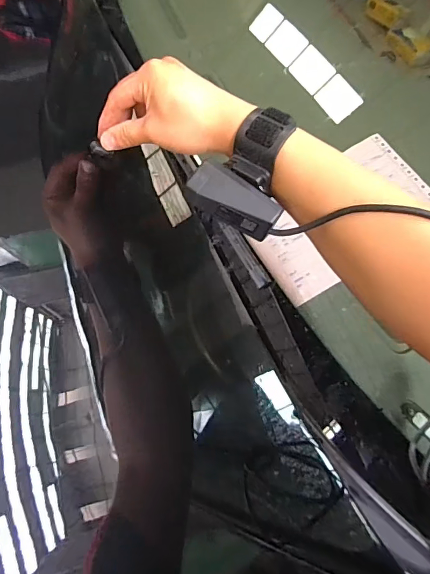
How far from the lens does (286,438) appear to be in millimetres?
560

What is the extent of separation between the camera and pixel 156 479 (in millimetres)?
438

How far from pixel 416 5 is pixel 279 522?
1.582 m

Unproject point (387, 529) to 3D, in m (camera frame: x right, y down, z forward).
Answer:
(0.183, 0.249, 0.497)

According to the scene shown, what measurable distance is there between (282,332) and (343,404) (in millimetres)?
99

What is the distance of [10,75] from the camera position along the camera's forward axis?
202.9 centimetres

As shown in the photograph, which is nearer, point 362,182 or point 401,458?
point 362,182

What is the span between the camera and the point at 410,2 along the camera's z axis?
1.326m

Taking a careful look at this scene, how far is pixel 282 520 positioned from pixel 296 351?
23.4 centimetres

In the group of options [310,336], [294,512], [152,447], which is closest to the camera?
[152,447]

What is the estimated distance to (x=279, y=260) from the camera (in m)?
0.517

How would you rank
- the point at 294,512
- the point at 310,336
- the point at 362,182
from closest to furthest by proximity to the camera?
the point at 362,182 → the point at 310,336 → the point at 294,512

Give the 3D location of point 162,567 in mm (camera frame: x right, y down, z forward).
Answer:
(-49, 249, 428)

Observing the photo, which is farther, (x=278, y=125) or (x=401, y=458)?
(x=401, y=458)

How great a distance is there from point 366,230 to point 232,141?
0.378ft

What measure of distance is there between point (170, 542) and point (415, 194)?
0.463 metres

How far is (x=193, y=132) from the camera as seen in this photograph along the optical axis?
30.6cm

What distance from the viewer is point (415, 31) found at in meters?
1.348

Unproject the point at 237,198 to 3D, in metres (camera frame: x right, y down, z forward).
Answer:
(0.017, -0.066, 0.296)

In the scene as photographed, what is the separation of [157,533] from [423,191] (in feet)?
1.553

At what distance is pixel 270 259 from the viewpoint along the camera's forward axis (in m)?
0.515

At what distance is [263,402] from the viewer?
1.893 ft
